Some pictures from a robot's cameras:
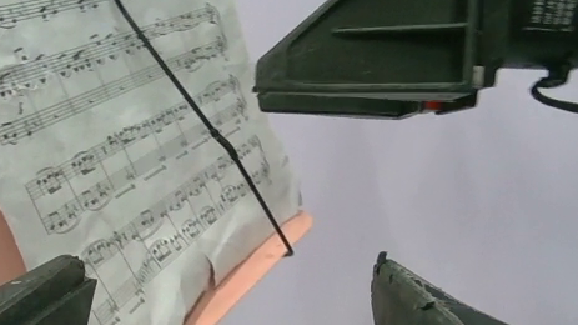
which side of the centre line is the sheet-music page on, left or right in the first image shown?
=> Left.
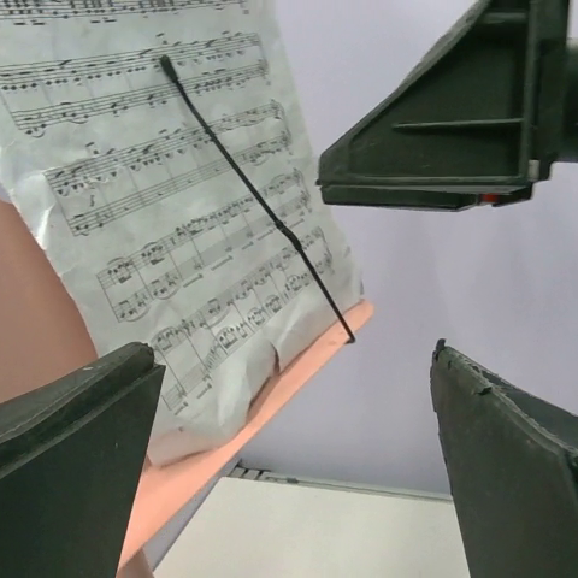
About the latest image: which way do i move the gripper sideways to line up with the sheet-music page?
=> Left.
